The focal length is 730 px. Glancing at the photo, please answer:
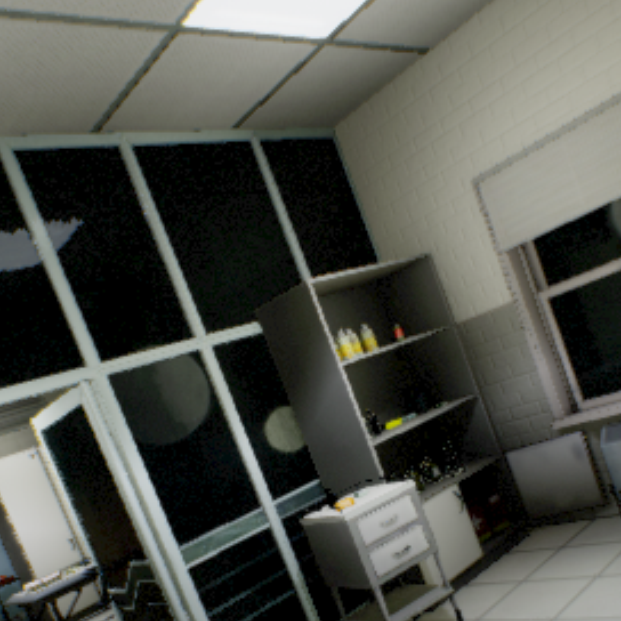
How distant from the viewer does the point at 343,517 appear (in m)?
3.58

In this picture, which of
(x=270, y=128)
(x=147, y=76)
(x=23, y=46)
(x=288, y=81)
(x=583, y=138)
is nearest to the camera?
(x=23, y=46)

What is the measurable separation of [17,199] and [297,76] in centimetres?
178

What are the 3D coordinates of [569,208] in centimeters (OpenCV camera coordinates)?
(158, -58, 454)

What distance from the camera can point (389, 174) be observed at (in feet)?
18.3

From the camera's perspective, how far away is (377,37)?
4.65 meters

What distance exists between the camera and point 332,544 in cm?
376

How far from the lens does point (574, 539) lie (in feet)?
14.7

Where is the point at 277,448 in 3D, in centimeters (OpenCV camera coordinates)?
(-20, 90, 458)

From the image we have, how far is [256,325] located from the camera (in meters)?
4.78

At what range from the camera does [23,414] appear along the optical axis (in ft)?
31.1

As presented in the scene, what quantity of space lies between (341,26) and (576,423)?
108 inches

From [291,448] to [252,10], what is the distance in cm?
241

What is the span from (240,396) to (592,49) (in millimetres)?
2831

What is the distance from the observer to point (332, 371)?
14.3 feet

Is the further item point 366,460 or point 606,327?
point 606,327

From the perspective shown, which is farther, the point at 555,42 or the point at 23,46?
the point at 555,42

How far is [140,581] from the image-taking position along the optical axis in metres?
4.04

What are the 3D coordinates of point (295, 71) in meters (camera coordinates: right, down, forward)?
(-0.06, -1.34, 4.71)

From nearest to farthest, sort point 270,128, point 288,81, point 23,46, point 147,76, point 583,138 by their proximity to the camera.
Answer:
point 23,46, point 147,76, point 583,138, point 288,81, point 270,128

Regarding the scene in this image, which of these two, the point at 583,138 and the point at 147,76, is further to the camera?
the point at 583,138

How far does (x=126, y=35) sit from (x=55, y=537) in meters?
6.62

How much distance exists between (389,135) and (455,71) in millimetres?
665
